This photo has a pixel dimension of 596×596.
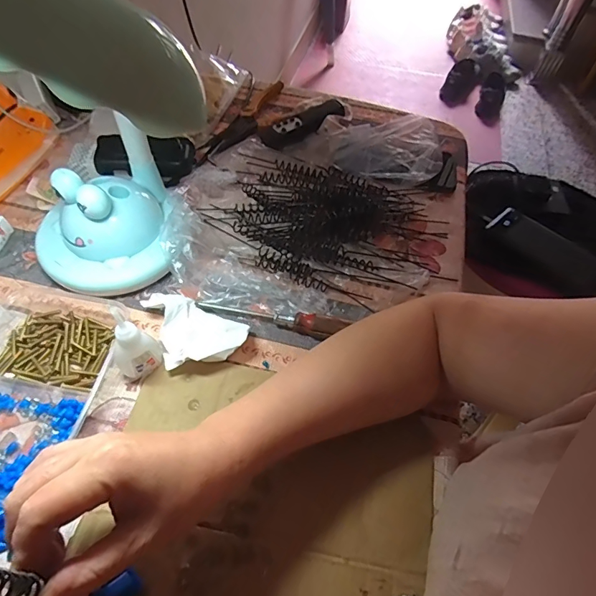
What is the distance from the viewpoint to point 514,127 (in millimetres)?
2062

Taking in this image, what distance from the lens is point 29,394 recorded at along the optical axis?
1.148 feet

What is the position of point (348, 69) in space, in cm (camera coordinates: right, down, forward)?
(27.9, -127.5, 237.7)

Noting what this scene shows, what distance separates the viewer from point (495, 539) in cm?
23.7

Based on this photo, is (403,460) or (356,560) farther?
(403,460)

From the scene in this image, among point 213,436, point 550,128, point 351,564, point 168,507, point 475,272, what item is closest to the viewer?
point 168,507

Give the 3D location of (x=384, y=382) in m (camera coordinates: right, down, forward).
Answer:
(0.063, 0.062, 0.313)

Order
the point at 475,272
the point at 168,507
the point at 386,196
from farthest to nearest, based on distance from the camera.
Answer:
the point at 475,272, the point at 386,196, the point at 168,507

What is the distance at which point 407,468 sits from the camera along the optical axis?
1.121 ft

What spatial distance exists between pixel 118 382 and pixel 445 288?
0.329 m

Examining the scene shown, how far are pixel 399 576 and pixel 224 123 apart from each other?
0.552m

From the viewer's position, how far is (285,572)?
0.293 m

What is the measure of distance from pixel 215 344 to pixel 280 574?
0.174 metres

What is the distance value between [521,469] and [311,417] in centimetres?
13.3

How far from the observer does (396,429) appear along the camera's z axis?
35.9 cm

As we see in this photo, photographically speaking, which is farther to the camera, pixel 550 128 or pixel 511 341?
pixel 550 128

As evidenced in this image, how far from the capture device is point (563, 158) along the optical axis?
195.3 cm

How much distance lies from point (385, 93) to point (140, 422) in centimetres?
226.2

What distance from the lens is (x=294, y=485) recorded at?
0.327m

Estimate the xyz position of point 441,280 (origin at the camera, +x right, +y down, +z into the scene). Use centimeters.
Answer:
(15.1, -1.8, 45.1)

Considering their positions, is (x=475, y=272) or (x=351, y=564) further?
(x=475, y=272)

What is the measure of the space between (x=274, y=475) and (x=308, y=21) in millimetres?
2443

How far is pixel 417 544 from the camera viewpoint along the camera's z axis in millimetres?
311
